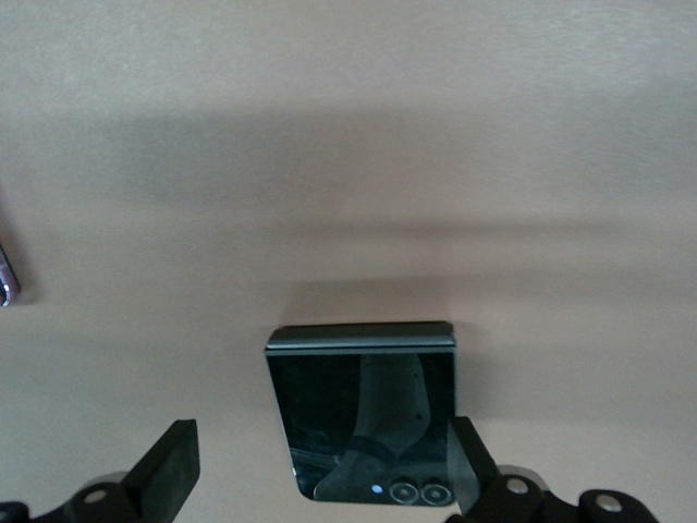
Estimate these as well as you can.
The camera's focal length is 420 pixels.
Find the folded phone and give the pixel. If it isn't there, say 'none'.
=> [365, 420]
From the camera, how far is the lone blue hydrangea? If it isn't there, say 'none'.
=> none
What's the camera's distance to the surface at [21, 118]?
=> 15.4 centimetres
